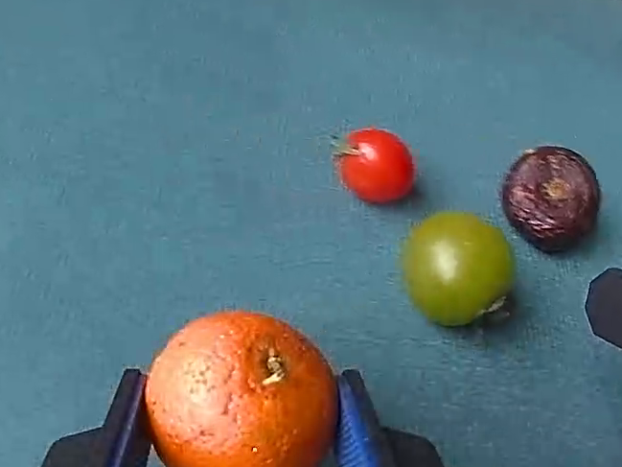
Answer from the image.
Input: Someone sees this photo directly on a screen. Which half, right or left, should they look at to find the green tomato at 456,267?
Output: right
Input: If a hand at the photo's centre retreats from the dark purple fruit at 550,197, does it go right or left?
Output: left
Input: Trading the positions of the dark purple fruit at 550,197 and the green tomato at 456,267, which of them, the dark purple fruit at 550,197 or the green tomato at 456,267, moves to the left?
Output: the dark purple fruit
Input: Does a band rising from the image's bottom edge touch the green tomato at 456,267 before it touches the red tomato at 376,164?
Output: yes
